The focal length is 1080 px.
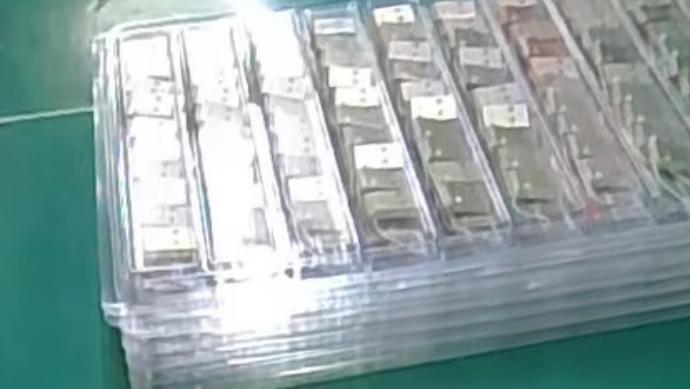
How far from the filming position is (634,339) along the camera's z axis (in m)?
0.425

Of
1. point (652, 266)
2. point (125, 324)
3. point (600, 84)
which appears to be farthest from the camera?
point (600, 84)

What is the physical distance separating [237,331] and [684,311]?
0.175 m

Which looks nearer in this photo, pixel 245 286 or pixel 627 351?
pixel 245 286

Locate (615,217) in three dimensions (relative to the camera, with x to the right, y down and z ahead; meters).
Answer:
(0.100, 0.009, 0.400)

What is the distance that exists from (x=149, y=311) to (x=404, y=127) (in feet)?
0.419

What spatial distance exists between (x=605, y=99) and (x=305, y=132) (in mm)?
123

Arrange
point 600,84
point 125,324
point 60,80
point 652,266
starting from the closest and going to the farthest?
point 125,324, point 652,266, point 600,84, point 60,80

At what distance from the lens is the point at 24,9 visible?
1.935 feet

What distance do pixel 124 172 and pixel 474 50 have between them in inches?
6.30

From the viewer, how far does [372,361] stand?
408mm

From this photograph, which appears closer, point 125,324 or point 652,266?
point 125,324

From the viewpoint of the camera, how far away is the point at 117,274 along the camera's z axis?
37.8 centimetres

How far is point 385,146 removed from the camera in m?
0.421

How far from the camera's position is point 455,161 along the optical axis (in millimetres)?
417

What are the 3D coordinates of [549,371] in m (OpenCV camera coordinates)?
(0.079, 0.069, 0.420)

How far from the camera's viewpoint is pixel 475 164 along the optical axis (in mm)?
417

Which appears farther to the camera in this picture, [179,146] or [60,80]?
[60,80]

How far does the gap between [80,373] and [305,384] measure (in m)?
0.089

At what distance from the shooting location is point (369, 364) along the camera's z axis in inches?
16.06

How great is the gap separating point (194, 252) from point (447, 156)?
10.5 centimetres

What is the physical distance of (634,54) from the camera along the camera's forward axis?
18.04 inches

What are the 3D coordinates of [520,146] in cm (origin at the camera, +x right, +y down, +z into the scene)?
(6.8, -1.9, 42.2)
